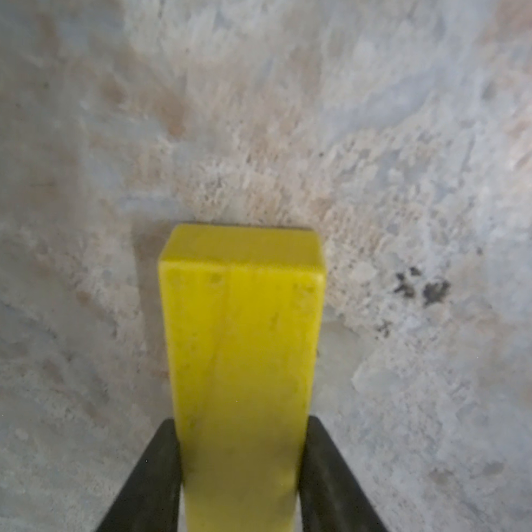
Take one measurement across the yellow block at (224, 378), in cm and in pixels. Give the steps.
True size ≈ 2.9 cm
Opposite edges: (170, 378), (312, 378)
Size in the image = 312 − 170 = 142 px
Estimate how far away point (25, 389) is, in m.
0.10
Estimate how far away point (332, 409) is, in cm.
9.0
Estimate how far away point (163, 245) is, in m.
0.07
